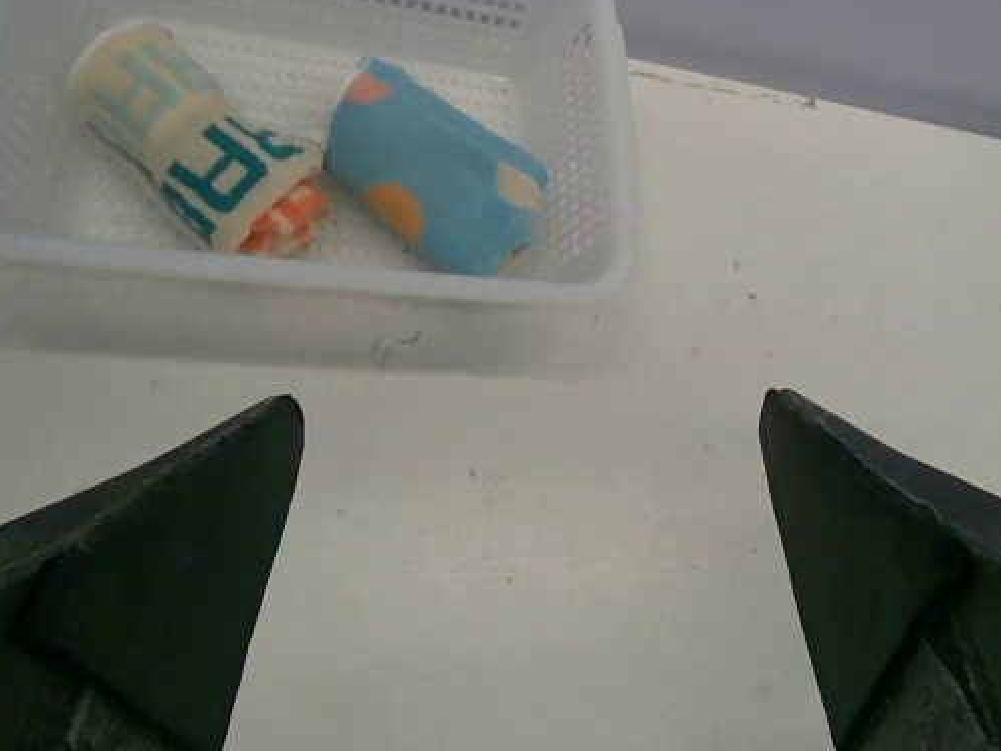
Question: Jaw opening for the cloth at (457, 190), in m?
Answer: 0.081

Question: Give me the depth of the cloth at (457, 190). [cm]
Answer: 46.9

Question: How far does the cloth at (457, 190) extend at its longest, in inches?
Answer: 5.4

